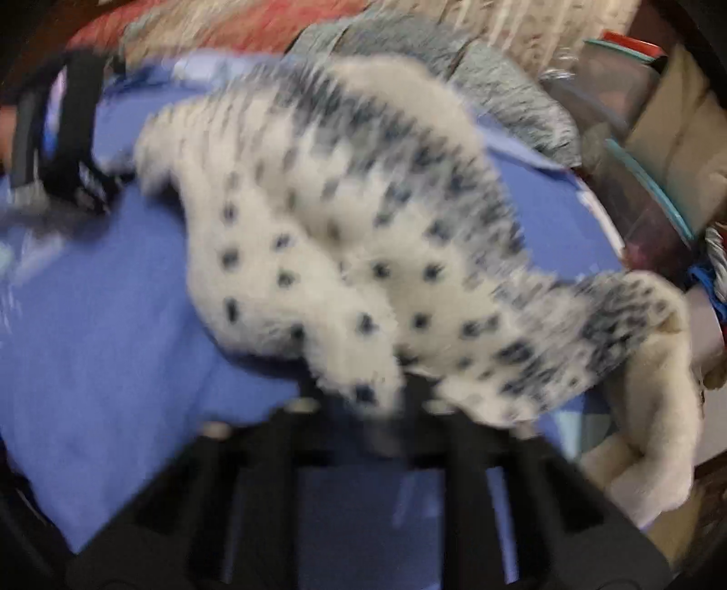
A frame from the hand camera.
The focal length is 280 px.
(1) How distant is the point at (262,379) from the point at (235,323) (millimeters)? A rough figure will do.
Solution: around 37 millimetres
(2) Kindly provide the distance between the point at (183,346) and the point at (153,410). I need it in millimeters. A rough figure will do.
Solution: around 38 millimetres
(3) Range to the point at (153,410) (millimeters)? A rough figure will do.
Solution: around 93 millimetres
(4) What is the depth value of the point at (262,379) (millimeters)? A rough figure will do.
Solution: around 119 millimetres
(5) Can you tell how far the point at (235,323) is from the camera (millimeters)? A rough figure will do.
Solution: around 97 millimetres
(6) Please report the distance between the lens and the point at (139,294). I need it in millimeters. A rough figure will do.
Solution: around 121 millimetres
